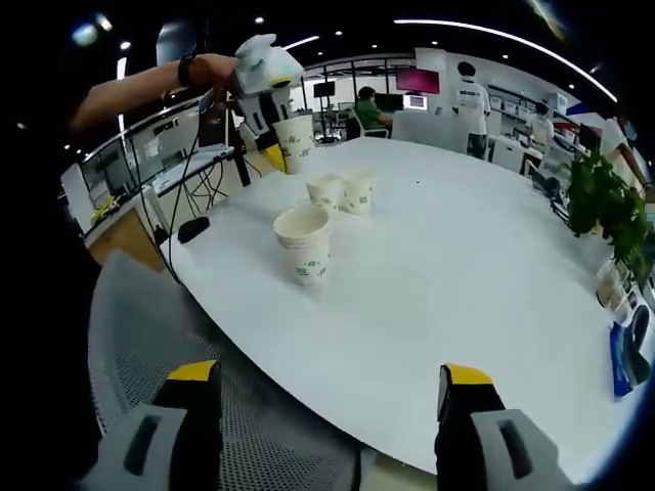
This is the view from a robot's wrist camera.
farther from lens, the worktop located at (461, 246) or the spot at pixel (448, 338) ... The worktop located at (461, 246).
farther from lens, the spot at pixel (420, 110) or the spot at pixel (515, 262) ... The spot at pixel (420, 110).
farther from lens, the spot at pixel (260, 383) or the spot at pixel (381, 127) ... The spot at pixel (381, 127).
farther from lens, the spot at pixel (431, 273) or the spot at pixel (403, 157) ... The spot at pixel (403, 157).
